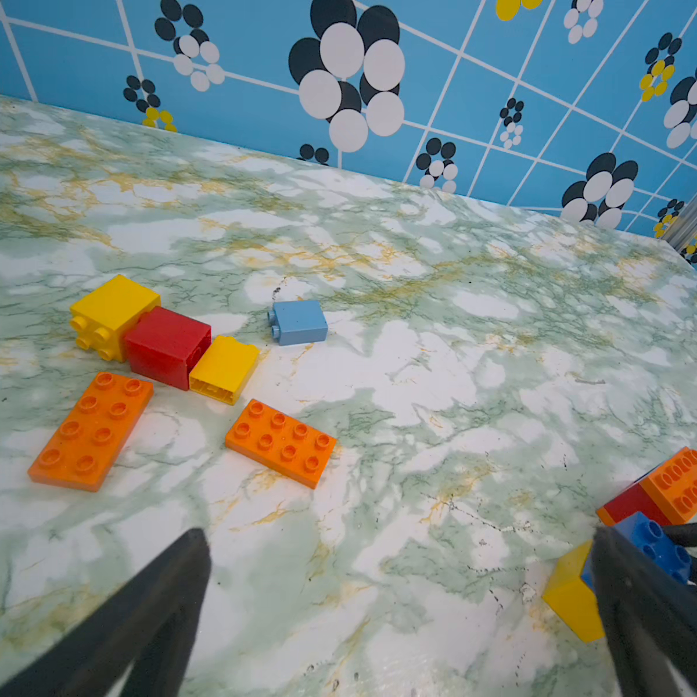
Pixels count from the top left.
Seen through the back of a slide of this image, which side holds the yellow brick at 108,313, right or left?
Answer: right
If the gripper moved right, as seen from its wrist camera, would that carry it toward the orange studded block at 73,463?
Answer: no
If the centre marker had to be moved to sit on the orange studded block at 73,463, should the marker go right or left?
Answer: left
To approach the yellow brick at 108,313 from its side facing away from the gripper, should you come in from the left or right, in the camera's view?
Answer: left
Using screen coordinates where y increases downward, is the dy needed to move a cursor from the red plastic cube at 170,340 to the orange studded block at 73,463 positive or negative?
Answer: positive
